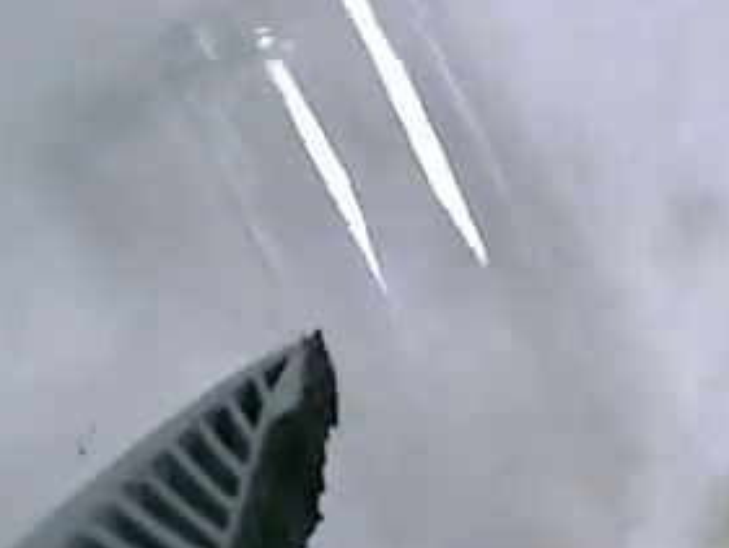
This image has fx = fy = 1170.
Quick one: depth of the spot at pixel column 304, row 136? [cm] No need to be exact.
Its depth is about 16cm.
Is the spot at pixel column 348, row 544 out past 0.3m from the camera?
no
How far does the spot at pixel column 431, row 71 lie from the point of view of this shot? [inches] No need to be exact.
The spot at pixel column 431, row 71 sits about 6in away.
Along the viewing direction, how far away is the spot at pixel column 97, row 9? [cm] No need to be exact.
Close to 16cm.
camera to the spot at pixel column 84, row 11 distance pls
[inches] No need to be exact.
I'd estimate 6in.
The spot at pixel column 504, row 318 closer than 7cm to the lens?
no
